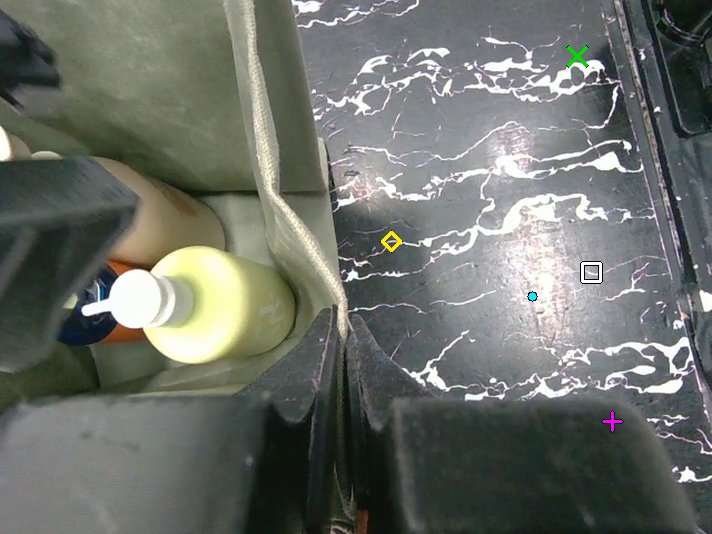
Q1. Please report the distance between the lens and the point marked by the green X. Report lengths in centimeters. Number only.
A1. 35.9

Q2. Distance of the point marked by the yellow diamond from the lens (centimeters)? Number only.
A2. 37.3

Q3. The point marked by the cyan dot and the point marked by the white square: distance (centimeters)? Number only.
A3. 4.9

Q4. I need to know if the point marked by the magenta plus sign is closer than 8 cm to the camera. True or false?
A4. true

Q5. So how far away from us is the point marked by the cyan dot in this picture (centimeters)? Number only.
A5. 34.7

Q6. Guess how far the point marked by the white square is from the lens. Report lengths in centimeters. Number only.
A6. 34.1

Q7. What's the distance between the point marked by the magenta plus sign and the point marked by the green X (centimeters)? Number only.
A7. 41.4

